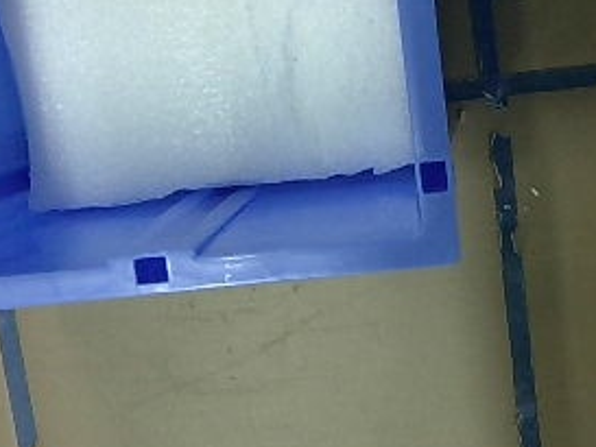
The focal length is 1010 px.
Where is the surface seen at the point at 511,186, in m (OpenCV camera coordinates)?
(0.098, -0.017, 0.458)

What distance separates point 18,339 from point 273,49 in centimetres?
19.7

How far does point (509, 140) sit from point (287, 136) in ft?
0.357

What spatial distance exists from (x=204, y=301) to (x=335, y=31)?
15.2 centimetres

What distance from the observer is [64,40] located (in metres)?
0.418

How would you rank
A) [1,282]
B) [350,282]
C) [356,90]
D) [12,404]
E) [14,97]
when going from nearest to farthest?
[1,282]
[356,90]
[14,97]
[350,282]
[12,404]

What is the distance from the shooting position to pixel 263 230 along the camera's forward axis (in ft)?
1.147

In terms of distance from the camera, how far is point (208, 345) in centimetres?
49.0

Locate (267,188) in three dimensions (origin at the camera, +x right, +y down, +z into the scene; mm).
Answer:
(-12, -15, 425)

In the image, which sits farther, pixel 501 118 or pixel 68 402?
pixel 68 402

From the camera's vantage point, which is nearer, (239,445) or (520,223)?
(520,223)

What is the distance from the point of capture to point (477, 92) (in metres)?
0.452

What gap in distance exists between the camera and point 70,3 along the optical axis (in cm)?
41.5

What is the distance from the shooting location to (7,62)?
1.426ft

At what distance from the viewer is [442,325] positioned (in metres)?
0.474

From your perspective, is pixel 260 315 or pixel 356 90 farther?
pixel 260 315

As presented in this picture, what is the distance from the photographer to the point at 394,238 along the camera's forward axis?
324mm

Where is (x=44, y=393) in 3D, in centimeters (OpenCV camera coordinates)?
(-12.0, 8.1, 50.4)

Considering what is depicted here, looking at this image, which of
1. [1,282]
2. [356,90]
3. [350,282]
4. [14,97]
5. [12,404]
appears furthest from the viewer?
[12,404]

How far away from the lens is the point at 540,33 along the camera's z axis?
44.3 cm

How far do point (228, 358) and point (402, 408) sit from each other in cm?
8.7

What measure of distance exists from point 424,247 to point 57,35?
0.186 metres
